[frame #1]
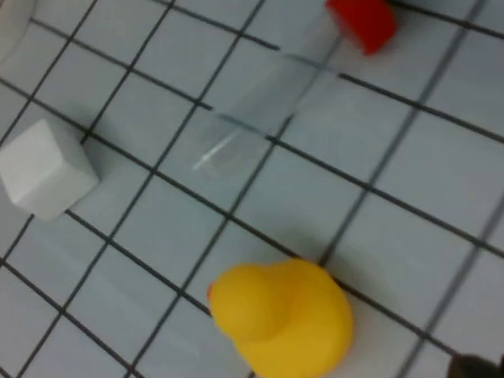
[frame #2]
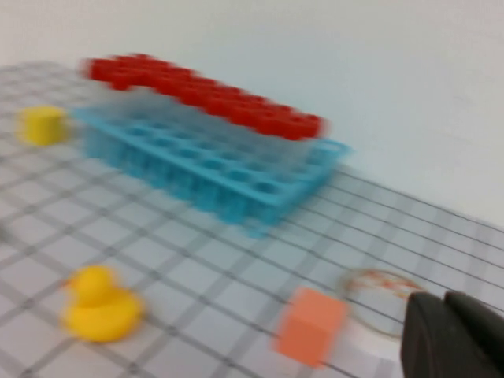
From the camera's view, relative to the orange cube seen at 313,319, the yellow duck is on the left.
